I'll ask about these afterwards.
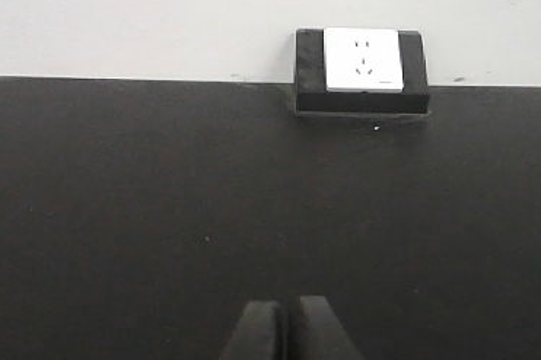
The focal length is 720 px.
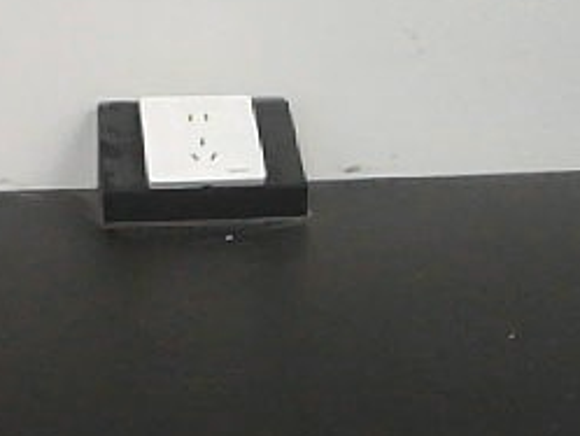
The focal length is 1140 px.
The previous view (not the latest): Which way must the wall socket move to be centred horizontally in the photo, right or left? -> left
